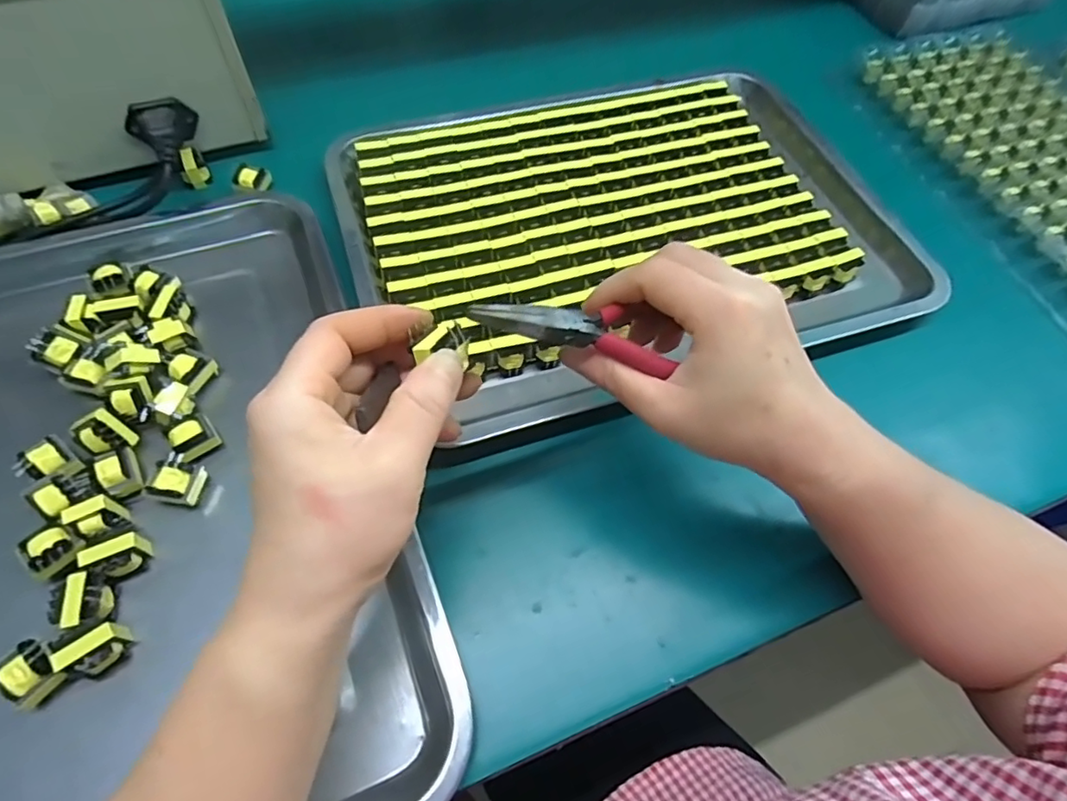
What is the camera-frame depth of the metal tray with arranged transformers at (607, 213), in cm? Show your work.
Edge pixels: (366, 303), (839, 157)
Real size across the view ≈ 37.2 cm
Size in the image = √((839 - 366)² + (303 - 157)²) = 495 px
Focal length ≈ 570 px
Depth = focal length · real size / size in the image = 570 · 37.2 / 495 = 42.8 cm
